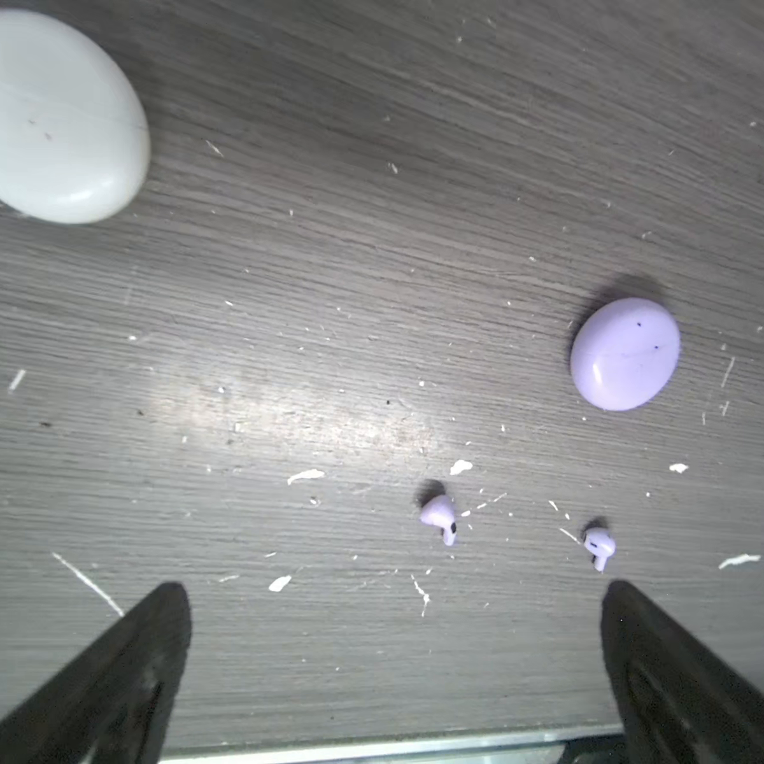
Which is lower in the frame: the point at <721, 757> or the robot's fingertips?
The point at <721, 757> is lower in the frame.
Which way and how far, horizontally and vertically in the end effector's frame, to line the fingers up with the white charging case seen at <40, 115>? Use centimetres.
Move 9.3 centimetres left and 9.2 centimetres up.
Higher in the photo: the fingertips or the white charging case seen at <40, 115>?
In the photo, the white charging case seen at <40, 115> appears higher than the fingertips.
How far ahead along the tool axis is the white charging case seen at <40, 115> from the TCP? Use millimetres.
70 millimetres.
